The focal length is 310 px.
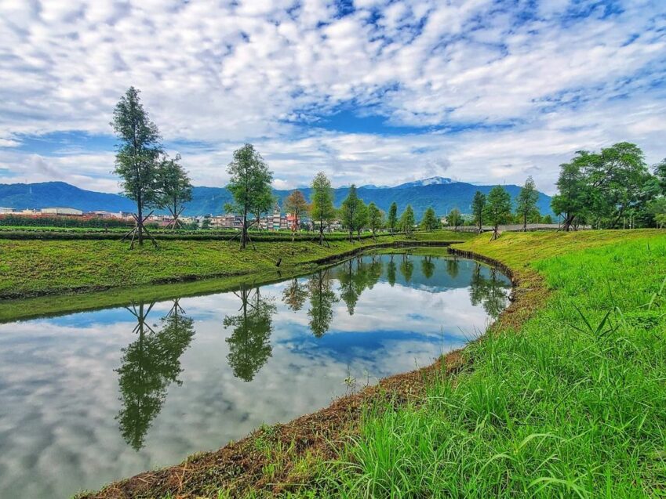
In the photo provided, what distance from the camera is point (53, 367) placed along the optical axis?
1003 cm

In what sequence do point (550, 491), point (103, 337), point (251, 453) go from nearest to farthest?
1. point (550, 491)
2. point (251, 453)
3. point (103, 337)

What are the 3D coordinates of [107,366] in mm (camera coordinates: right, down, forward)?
(-7458, 3865, 10138)

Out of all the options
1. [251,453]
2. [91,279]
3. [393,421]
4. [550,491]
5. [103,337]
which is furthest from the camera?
[91,279]

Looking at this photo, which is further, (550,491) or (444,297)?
(444,297)

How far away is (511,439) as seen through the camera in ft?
11.6

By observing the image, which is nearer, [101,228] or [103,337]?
[103,337]

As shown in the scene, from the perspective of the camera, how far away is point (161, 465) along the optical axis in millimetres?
5639

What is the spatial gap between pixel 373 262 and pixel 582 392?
140 feet

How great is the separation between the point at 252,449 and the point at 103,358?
8.59m

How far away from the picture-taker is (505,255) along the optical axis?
42.7m

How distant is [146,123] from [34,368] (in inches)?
1090

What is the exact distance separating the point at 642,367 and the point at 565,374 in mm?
944

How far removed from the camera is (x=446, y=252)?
219ft

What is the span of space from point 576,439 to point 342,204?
73.4 metres

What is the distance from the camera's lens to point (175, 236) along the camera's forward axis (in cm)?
3742

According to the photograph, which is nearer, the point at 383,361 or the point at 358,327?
the point at 383,361

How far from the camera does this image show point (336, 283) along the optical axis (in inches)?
1087

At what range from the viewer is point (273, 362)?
34.7 ft

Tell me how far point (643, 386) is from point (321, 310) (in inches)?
597

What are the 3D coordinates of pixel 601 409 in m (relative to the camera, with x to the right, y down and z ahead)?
(3.33, 1.99, 3.82)

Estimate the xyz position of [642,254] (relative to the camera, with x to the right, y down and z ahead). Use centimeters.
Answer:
(1536, 24, 1525)

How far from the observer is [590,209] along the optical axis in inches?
1966
